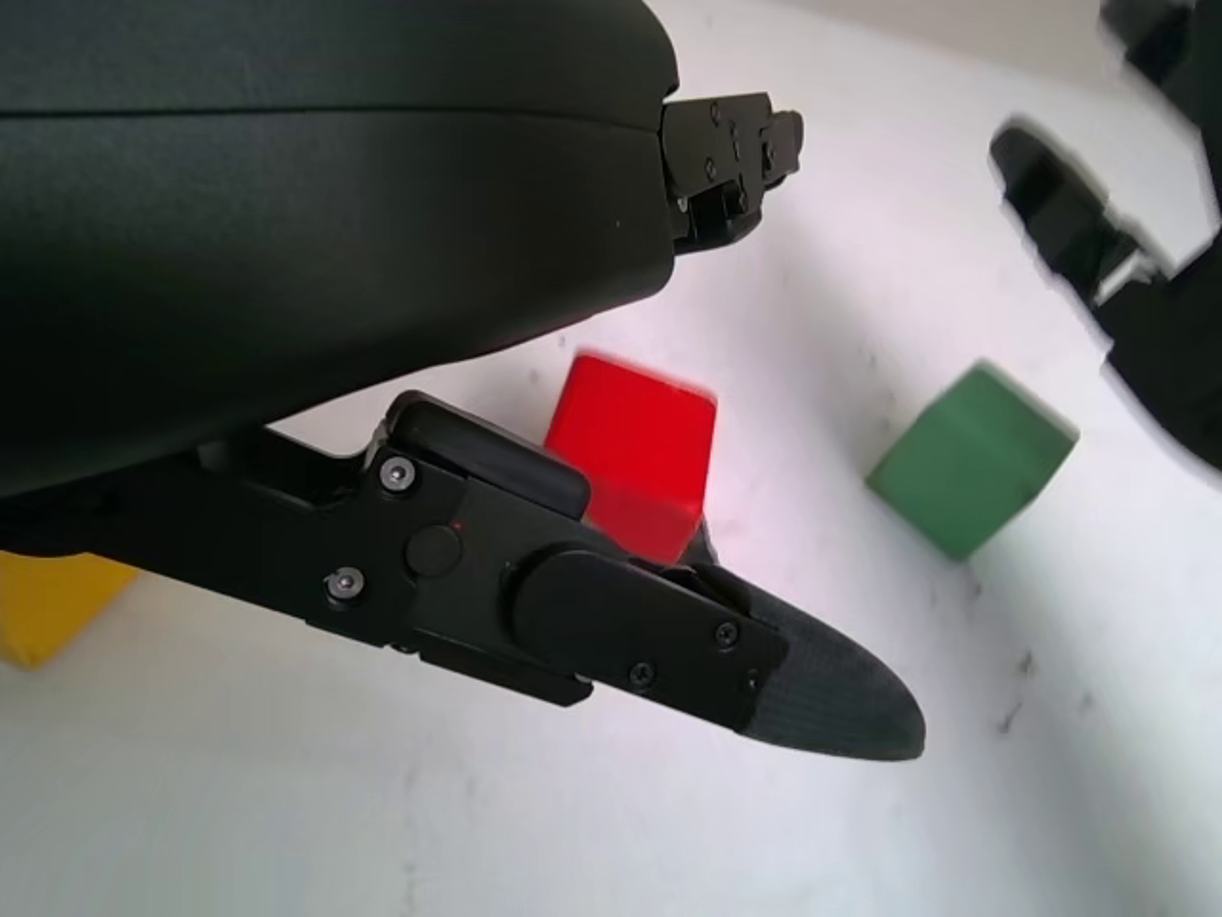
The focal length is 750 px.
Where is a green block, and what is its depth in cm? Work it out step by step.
Pixel: (986, 447)
Edges: (917, 526), (1031, 395)
Apparent span = √((1031 - 917)² + (526 - 395)²) = 174 px
Physical span ≈ 6.2 cm
Distance = focal length · physical span / apparent span = 750 · 6.2 / 174 = 26.7 cm
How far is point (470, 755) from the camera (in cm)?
18.4
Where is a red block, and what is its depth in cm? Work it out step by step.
Pixel: (634, 428)
Edges: (549, 432), (704, 484)
Apparent span = √((704 - 549)² + (484 - 432)²) = 163 px
Physical span ≈ 4.2 cm
Distance = focal length · physical span / apparent span = 750 · 4.2 / 163 = 19.3 cm
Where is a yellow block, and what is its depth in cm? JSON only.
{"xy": [52, 597], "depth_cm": 15.9}
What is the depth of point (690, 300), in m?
0.321
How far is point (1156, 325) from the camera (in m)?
0.208
